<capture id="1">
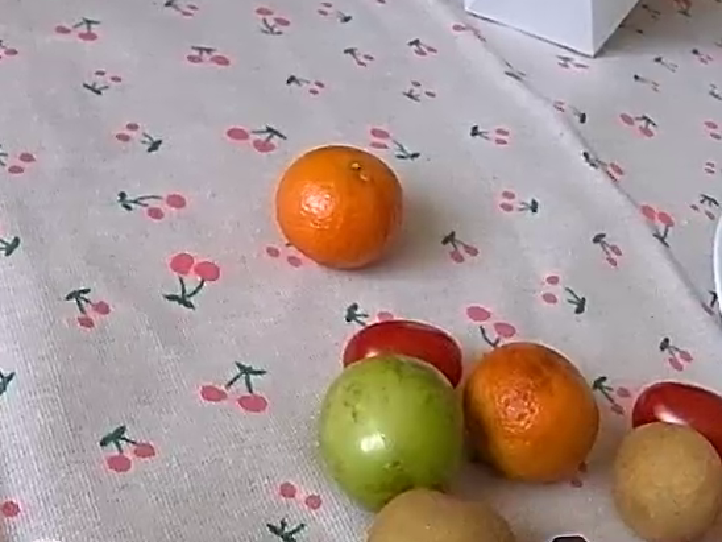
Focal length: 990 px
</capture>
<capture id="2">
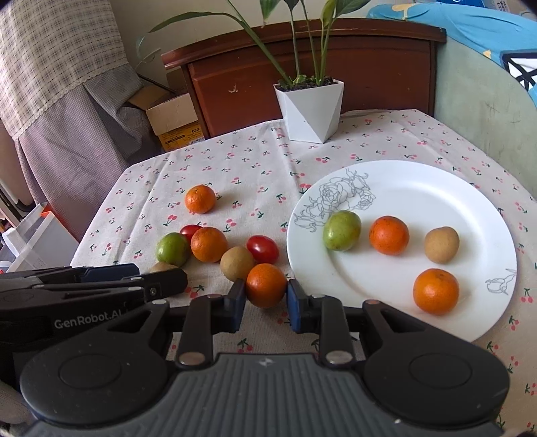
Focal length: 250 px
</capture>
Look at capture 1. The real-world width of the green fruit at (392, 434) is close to 3 cm.
